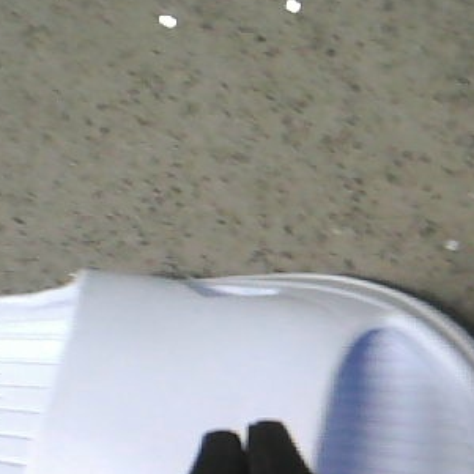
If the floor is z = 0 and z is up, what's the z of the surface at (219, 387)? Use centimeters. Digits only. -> 4.7
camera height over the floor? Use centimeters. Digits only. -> 22.1
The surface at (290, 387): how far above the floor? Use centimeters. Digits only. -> 4.3
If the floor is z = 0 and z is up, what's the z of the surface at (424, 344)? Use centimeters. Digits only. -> 2.5
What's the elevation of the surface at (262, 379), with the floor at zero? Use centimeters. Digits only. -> 4.4
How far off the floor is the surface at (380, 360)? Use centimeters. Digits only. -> 1.9
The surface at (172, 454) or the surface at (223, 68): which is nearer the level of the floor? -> surface at (223, 68)
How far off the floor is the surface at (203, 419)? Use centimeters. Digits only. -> 4.9
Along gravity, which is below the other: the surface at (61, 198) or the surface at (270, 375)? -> surface at (61, 198)
